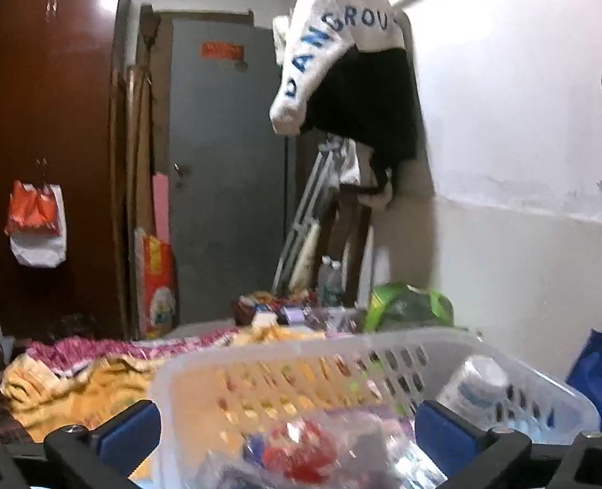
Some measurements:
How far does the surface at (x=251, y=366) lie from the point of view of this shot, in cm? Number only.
31
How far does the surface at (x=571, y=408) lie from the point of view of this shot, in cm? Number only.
24
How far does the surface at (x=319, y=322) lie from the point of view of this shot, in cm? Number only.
137
